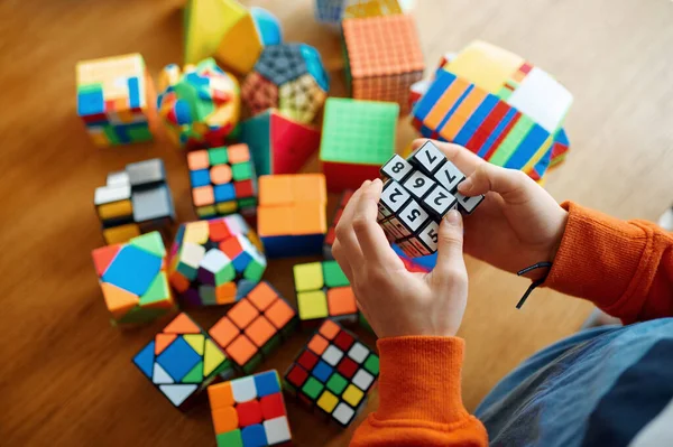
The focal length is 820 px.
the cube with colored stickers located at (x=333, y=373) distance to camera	613 mm.
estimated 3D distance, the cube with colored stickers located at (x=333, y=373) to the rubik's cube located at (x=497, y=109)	234 mm.
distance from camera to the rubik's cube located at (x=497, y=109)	624 mm.
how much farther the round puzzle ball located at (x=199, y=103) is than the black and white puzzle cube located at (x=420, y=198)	193 mm.
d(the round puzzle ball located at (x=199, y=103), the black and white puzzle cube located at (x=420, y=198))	268 mm.
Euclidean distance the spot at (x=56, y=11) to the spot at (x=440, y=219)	485 mm.
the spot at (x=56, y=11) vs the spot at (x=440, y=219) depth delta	294 mm.
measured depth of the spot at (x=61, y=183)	718 mm.
